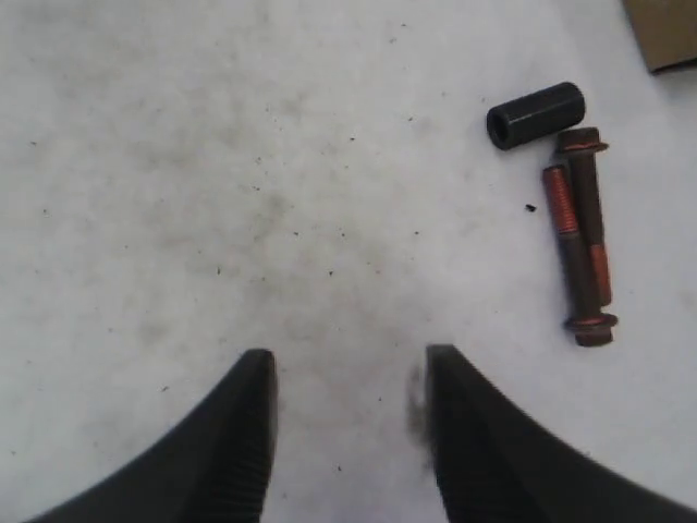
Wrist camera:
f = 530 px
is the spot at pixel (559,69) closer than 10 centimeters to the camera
no
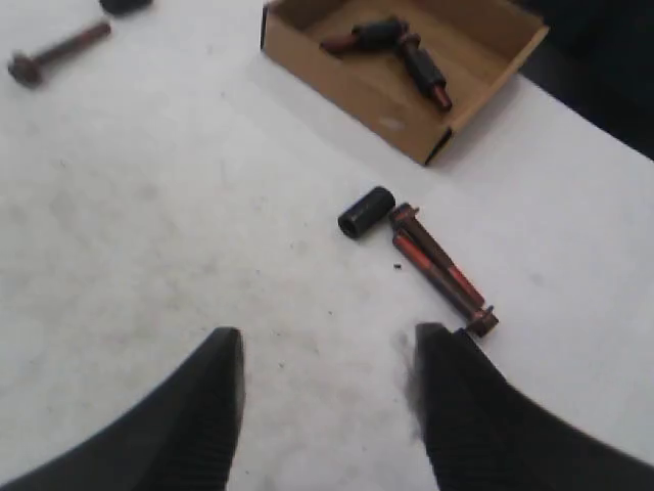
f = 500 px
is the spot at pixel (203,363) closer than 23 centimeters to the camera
yes
